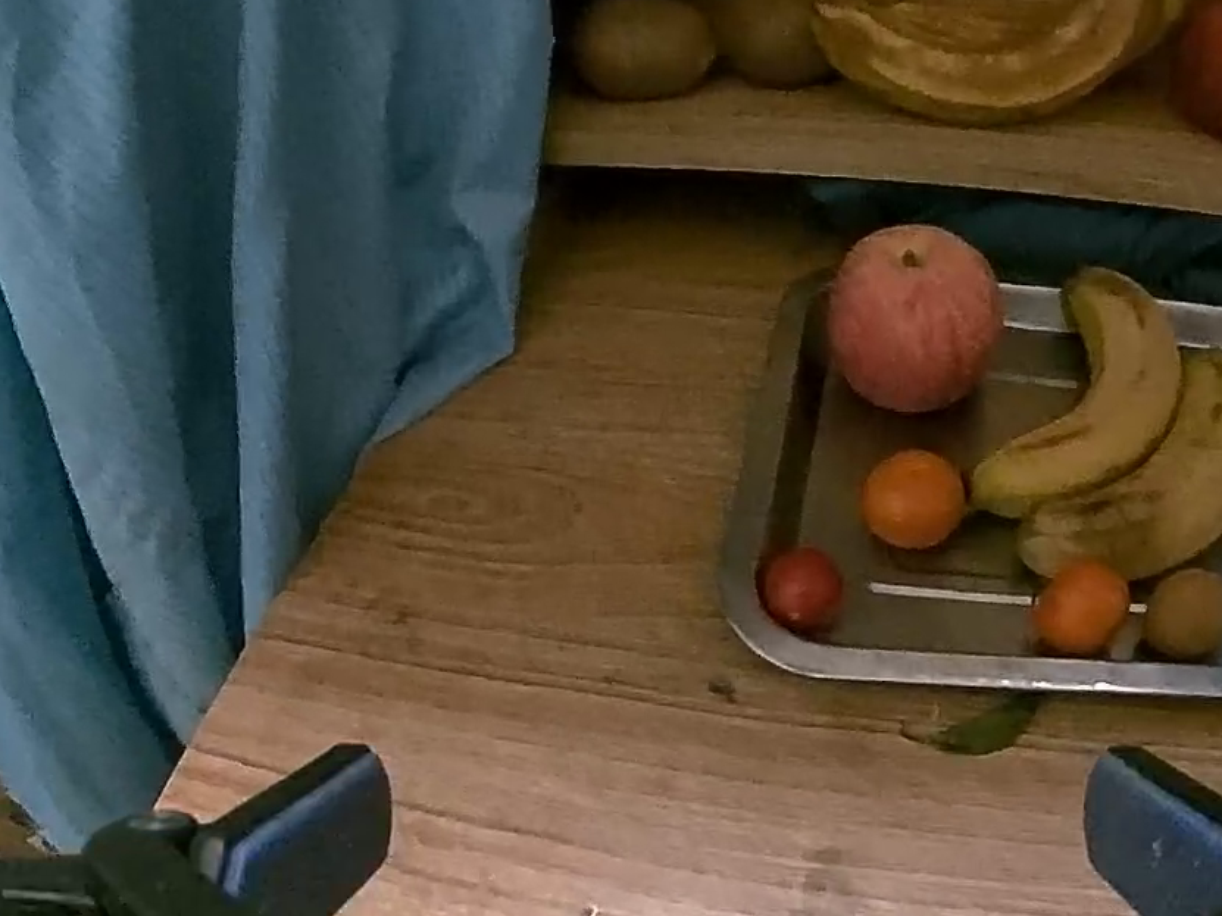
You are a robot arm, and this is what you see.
Query: A puck slides from the apple horizontally toward the left border of the image. Will it go over the image's central vertical line?
Result: Yes.
Query: Turn the image a quarter turn anticlockwise: which of the apple or the small red fruit near (800, 588) is then nearer the right-hand edge?
Result: The small red fruit.
Query: Measuring distance in pixels from the image's bottom edge, which of the apple or the small red fruit near (800, 588) is closer?
Result: The small red fruit.
Query: Which side of the apple do I nudge, right or left, so it ends up farther from the middle of the image?
Result: Left.
